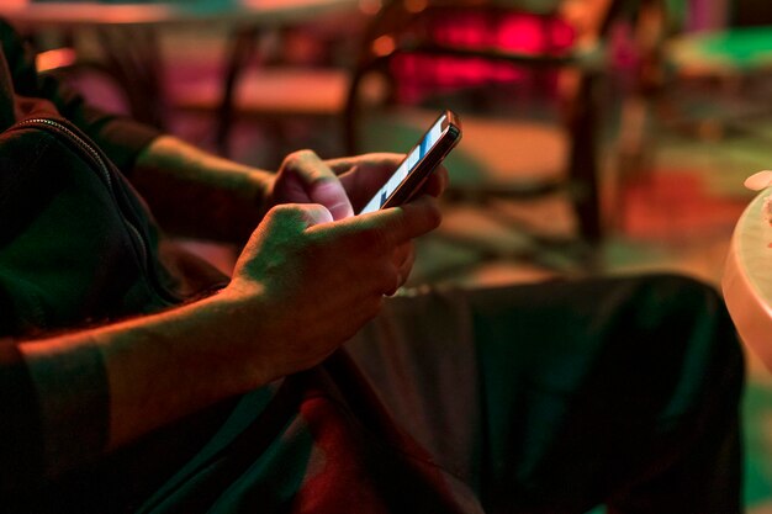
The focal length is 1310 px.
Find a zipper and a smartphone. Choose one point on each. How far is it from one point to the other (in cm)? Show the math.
Zipper: at (112, 191), depth ≈ 93.4 cm
Smartphone: at (418, 163), depth ≈ 95.3 cm
Offset across the image ≈ 22.0 cm
Depth offset = 95.3 - 93.4 = 1.9 cm
Straight-line distance = √(offset across the image² + depth offset²) = √(22.0² + 1.9²) = 22.1 cm
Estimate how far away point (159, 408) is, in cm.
83.7
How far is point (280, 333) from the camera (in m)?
0.874
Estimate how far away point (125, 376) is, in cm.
82.2
